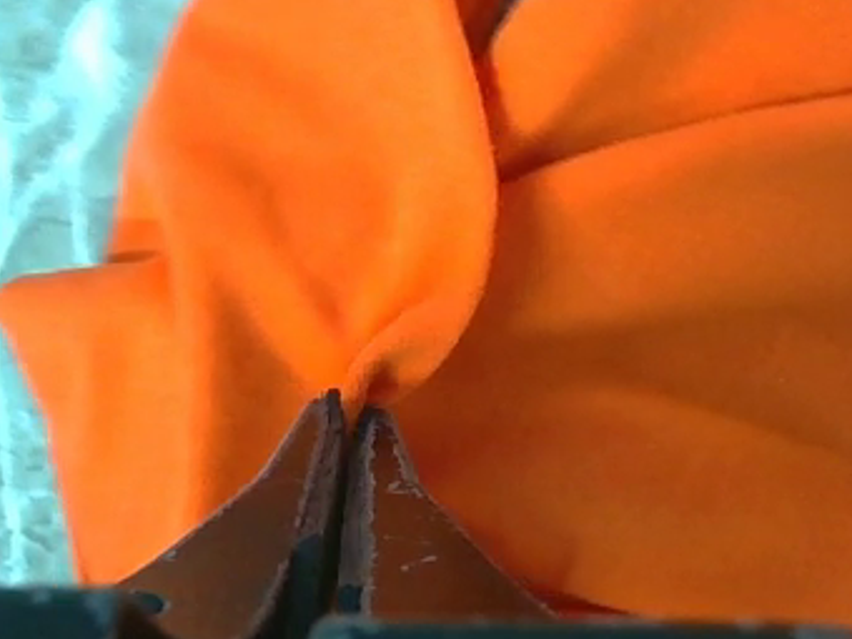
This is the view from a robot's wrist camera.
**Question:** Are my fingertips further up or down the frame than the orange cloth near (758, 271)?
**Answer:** Down.

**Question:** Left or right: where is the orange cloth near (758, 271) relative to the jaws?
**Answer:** Right.

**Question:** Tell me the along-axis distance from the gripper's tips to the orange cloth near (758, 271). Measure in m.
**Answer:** Around 0.010 meters.

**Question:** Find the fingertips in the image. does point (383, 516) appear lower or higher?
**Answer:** Lower.

